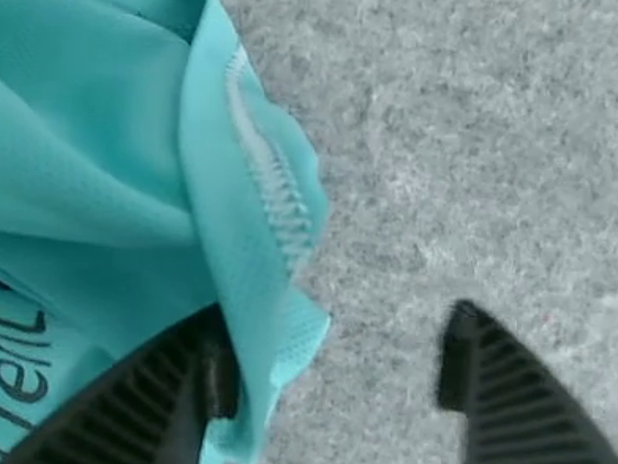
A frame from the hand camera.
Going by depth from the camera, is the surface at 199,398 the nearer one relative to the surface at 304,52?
yep
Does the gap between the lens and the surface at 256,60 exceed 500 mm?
nope
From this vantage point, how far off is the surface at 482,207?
Measured from the camera, the surface at 482,207 is 188 mm away.
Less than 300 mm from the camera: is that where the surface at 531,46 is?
yep
